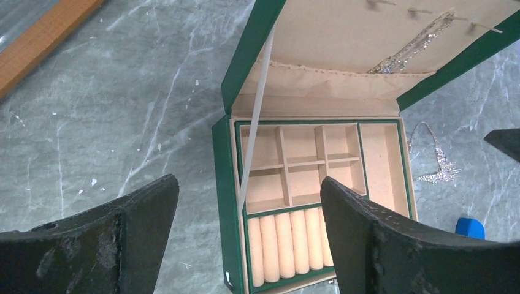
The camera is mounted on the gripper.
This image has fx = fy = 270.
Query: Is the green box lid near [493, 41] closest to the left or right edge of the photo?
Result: right
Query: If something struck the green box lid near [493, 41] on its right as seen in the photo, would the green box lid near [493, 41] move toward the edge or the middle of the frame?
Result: the middle
